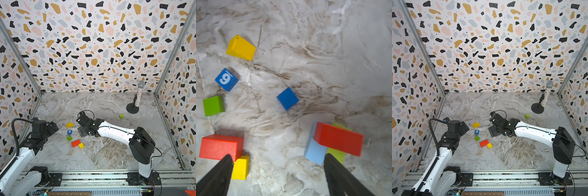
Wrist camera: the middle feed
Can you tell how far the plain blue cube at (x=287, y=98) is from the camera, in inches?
about 7.8 inches
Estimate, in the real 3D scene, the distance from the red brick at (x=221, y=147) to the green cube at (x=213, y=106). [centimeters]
about 7.0 centimeters
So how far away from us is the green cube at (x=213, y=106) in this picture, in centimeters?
about 20.0 centimeters
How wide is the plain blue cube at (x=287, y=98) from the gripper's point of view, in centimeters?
about 3.0 centimeters
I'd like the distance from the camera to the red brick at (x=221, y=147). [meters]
about 0.176 meters
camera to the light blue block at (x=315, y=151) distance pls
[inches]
about 7.2 inches
